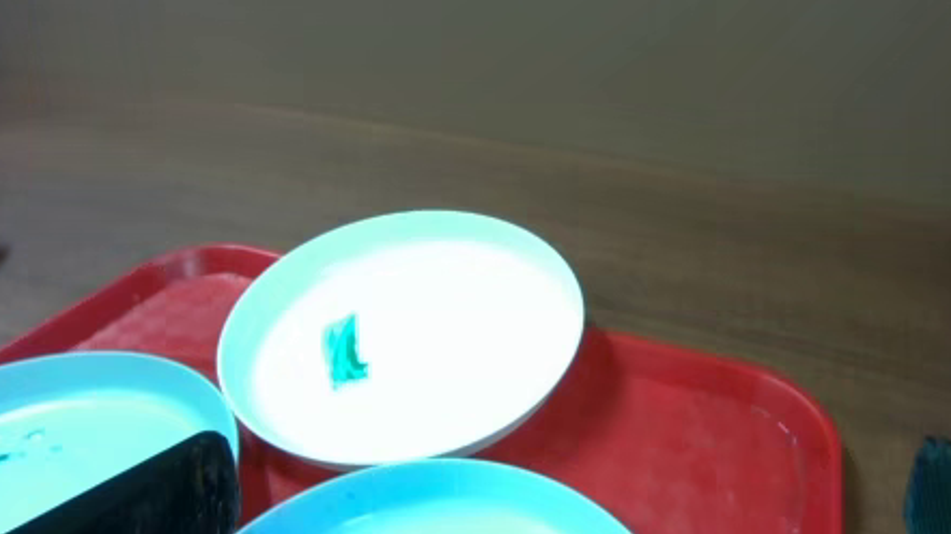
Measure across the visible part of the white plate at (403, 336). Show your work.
Real size ≈ 18.1 cm
Edges: (218, 360), (583, 313)
Apparent size = √((583 - 218)² + (360 - 313)²) = 368 px
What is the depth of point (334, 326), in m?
0.385
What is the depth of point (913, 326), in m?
0.429
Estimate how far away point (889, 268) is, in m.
0.488
